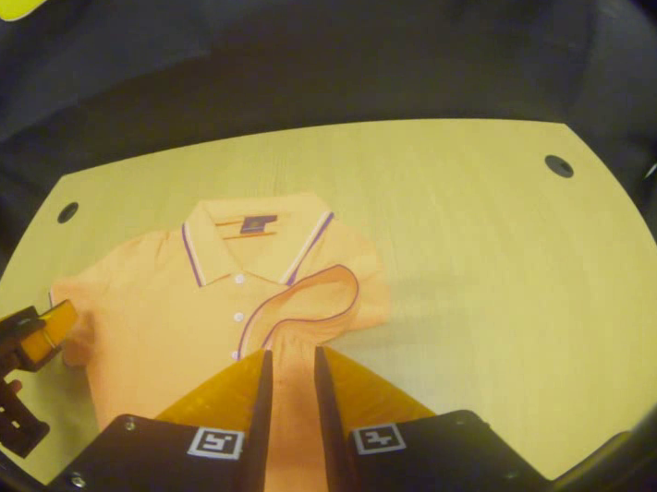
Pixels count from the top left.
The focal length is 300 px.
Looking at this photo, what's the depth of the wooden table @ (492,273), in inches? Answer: The depth is 11.2in.
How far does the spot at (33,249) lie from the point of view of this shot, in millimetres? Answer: It's about 339mm away.
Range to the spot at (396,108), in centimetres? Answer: It's roughly 45.9cm from the lens.
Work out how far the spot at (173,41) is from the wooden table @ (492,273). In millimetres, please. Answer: 543mm
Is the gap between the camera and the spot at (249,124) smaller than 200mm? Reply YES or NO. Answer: NO
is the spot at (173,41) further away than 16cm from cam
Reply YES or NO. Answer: YES
